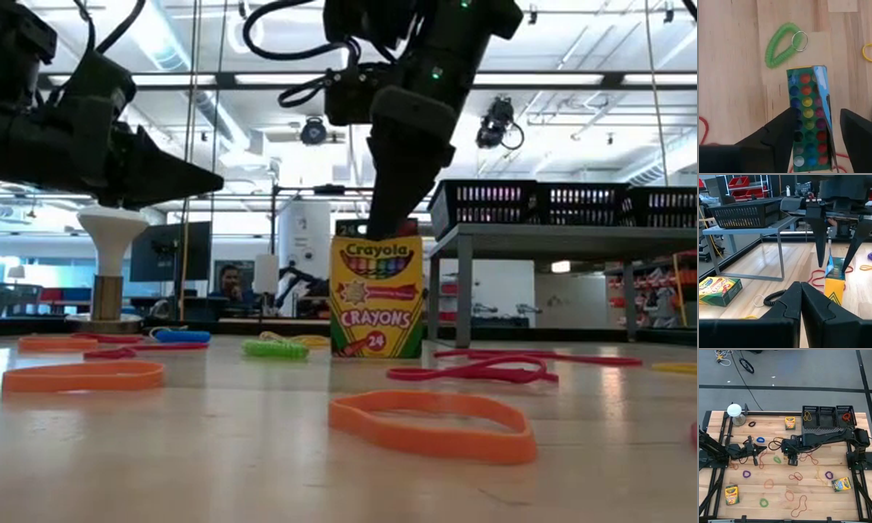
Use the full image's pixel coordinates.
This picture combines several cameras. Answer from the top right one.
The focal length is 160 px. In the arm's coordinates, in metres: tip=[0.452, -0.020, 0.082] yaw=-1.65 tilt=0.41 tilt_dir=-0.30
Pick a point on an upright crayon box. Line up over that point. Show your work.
Upright crayon box: pixel (797, 104)
Where the gripper would land: (821, 114)
Offset right in the picture ≈ -0.017 m
Offset up in the picture ≈ 0.008 m
Picture right, in the arm's axes = (cos(yaw), sin(yaw)) = (cos(-1.65), sin(-1.65)) = (-0.079, -0.997)
Picture up, in the arm's axes = (-sin(yaw), cos(yaw)) = (0.997, -0.079)
Move = offset right × picture right + offset up × picture up = -0.017 × (-0.079, -0.997) + 0.008 × (0.997, -0.079) = (0.009, 0.016) m
Goal = tip + move = (0.452, -0.020) + (0.009, 0.016) = (0.461, -0.004) m
Length of the move = √(0.009² + 0.016²) = 0.018 m
Lined up already (within 0.02 m)? 0.018 < 0.02, so yes
